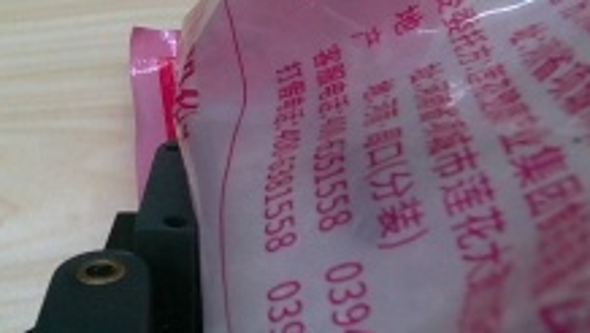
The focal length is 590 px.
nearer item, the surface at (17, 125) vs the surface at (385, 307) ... The surface at (385, 307)
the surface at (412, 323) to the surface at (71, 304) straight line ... 3.9 centimeters
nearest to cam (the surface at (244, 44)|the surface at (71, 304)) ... The surface at (71, 304)
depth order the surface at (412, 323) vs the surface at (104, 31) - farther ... The surface at (104, 31)
